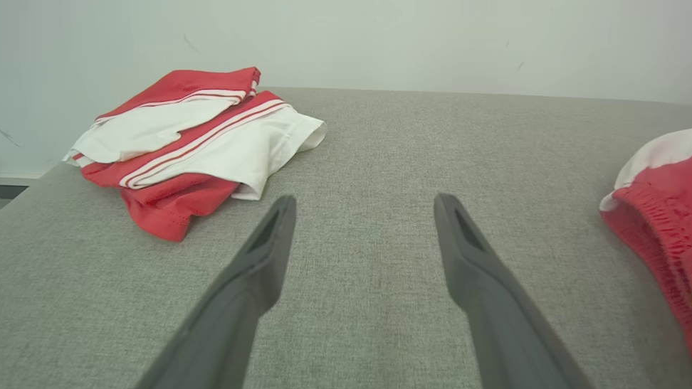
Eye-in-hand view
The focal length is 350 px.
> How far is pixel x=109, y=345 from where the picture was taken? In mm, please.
Around 187mm
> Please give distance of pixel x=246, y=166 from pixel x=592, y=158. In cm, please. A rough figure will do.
Around 30cm
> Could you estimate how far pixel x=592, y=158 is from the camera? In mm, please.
Around 300mm
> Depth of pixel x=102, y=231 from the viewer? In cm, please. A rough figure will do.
Around 25cm
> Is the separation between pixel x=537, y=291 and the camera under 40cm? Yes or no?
Yes
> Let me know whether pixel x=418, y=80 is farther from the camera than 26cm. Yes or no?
Yes
